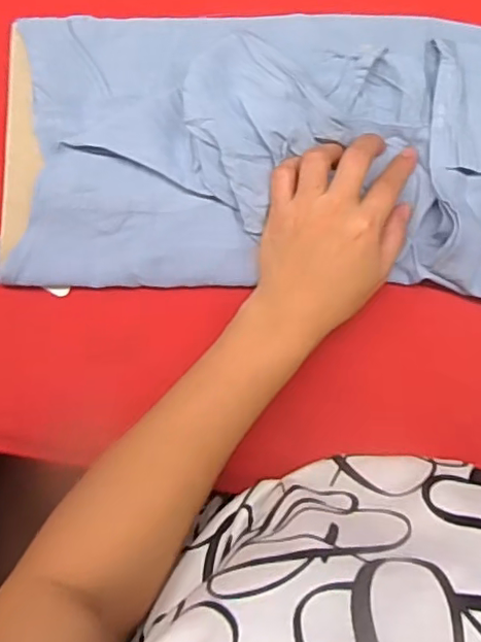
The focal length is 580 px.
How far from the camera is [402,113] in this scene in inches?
15.68

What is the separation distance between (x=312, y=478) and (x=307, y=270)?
0.401ft

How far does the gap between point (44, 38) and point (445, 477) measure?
1.324 feet

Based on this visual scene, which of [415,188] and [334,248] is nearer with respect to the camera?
[334,248]

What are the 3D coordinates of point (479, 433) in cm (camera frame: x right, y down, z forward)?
(17.5, 7.7, 44.4)

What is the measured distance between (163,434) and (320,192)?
0.180 metres

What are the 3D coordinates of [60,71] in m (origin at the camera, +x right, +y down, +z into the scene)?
(-0.138, -0.192, 0.423)

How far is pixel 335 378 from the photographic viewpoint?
453mm

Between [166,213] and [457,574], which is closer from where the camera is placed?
[457,574]

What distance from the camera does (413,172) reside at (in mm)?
406

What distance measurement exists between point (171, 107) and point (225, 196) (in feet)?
0.261

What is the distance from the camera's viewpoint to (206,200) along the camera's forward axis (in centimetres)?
40.8

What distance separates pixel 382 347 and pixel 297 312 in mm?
112

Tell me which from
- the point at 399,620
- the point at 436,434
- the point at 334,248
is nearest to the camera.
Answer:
the point at 399,620

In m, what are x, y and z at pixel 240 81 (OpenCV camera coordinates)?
(0.000, -0.169, 0.388)

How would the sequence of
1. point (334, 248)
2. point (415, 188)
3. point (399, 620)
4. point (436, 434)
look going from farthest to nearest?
point (436, 434) > point (415, 188) > point (334, 248) > point (399, 620)

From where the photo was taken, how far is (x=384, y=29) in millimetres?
401

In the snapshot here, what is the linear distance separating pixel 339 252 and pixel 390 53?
16.0cm

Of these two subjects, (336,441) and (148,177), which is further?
(336,441)

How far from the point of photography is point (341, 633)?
9.30 inches

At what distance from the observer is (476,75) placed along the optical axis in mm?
396

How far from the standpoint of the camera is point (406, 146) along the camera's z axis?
0.405 m

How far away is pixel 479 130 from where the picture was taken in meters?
0.392
